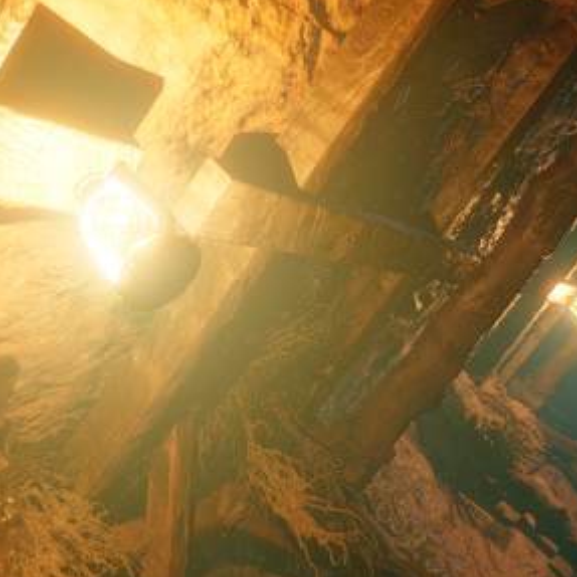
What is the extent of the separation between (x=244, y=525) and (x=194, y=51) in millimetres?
3154

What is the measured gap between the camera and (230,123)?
2796 mm

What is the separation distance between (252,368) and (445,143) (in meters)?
2.10

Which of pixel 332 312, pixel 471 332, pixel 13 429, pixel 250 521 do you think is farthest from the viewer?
pixel 332 312

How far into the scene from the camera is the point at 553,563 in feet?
24.9

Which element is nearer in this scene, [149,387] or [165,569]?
[149,387]

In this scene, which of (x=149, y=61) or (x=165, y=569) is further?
(x=165, y=569)

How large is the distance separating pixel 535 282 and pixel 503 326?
705 mm

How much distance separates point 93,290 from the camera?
307cm

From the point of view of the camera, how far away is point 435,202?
14.8 feet

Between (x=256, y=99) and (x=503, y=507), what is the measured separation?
6.59 meters

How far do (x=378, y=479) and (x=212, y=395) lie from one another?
3.48 metres

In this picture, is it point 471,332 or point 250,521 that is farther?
point 471,332

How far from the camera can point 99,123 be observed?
6.46 ft

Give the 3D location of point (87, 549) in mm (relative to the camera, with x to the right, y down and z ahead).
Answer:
(-954, 1183, 3370)

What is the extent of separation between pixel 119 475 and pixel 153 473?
20 cm

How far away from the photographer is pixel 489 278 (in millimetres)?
4858

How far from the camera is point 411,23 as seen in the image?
2.62 metres

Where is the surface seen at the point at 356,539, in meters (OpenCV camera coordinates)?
(0.38, 1.34, 3.99)

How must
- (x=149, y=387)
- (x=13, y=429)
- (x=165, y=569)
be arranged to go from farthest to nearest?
(x=165, y=569) → (x=13, y=429) → (x=149, y=387)

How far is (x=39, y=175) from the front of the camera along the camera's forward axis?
183 centimetres

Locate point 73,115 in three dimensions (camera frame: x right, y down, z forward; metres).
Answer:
(-0.65, -0.53, 1.88)

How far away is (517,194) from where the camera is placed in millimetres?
5762
